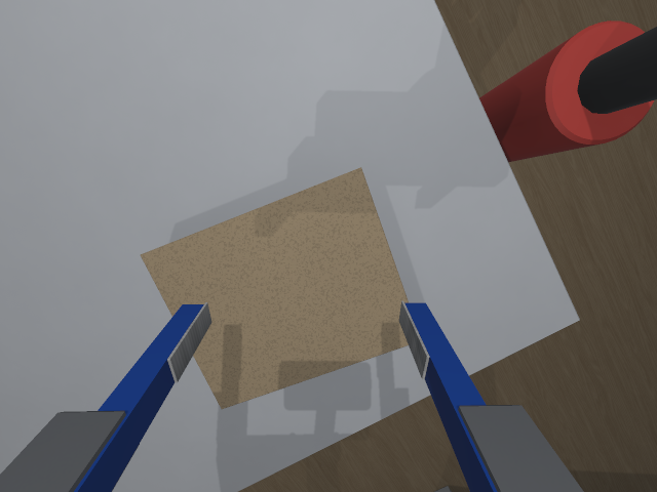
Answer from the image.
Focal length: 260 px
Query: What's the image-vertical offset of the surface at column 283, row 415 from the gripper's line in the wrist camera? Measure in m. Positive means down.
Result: 0.188
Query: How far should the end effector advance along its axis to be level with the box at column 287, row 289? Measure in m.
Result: 0.062
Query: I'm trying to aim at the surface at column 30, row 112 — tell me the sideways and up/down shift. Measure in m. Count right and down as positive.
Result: (-0.244, -0.109)
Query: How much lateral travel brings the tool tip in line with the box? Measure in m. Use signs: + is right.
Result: -0.019
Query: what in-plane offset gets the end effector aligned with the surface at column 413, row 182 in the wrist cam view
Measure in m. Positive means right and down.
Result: (0.092, -0.051)
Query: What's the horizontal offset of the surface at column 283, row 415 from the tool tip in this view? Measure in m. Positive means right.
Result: -0.034
